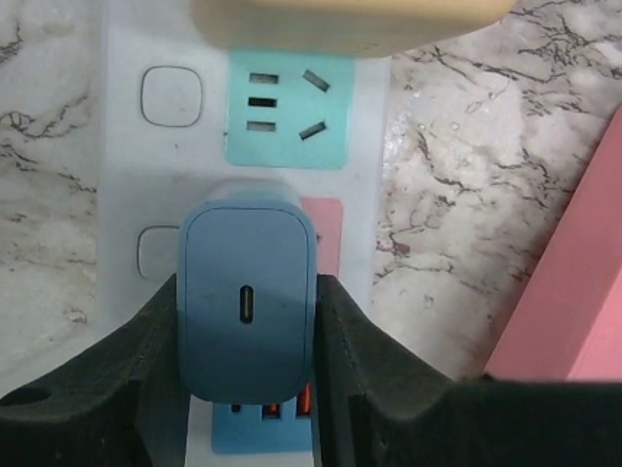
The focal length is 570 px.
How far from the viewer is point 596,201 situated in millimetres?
189

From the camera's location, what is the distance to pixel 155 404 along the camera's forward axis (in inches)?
3.64

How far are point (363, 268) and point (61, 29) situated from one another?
0.371 ft

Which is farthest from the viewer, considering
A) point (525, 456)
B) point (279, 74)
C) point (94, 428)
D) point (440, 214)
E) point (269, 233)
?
point (440, 214)

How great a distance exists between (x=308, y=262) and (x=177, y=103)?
0.190 ft

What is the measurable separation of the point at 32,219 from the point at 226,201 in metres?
0.09

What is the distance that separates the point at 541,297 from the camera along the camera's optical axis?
0.615 ft

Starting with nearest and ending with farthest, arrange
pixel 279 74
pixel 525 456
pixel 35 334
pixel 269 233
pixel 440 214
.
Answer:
1. pixel 525 456
2. pixel 269 233
3. pixel 279 74
4. pixel 35 334
5. pixel 440 214

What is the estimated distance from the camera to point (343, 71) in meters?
0.14

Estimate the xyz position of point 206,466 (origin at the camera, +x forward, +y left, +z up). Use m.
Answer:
(0.164, 0.030, -0.067)

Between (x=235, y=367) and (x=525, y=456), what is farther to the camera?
(x=235, y=367)

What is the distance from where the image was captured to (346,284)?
16.0 cm

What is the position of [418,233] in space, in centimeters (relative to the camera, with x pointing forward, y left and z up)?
(19.9, -3.7, 0.0)

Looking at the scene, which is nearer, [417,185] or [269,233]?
[269,233]

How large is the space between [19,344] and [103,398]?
0.12 metres

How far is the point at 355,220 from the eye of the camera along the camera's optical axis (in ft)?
0.51

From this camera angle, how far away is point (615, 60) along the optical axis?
0.20m

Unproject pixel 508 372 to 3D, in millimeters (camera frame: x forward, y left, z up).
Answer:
(183, -62, -44)

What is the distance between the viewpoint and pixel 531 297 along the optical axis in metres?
0.19

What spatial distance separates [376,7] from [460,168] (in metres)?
0.11

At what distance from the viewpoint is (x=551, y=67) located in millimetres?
198

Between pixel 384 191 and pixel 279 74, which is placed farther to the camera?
pixel 384 191
